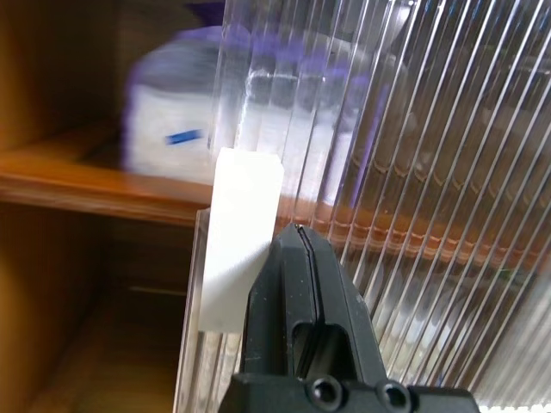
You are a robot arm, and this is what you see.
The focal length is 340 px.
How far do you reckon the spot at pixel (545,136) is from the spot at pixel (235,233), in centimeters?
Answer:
13.2
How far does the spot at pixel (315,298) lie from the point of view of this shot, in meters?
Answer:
0.071
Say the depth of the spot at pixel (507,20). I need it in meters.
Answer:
0.124
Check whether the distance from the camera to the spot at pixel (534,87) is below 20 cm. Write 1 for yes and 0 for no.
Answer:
1
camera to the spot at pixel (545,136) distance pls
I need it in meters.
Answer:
0.135
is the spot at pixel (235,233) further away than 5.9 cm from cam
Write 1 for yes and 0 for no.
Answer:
1
